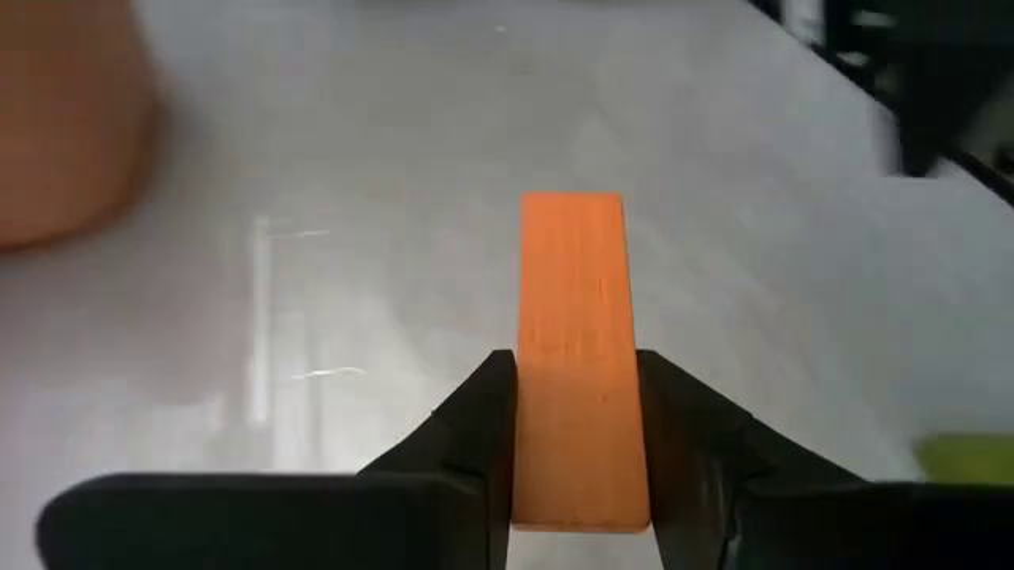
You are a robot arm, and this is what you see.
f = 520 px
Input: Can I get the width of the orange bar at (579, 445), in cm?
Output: 2.3 cm
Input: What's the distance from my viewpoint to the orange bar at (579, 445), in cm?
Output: 9.0 cm
